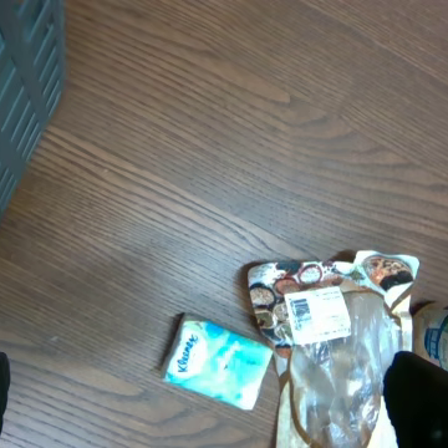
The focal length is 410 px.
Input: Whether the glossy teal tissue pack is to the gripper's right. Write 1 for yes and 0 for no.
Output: 1
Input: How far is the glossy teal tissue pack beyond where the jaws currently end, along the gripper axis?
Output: 16.1 cm
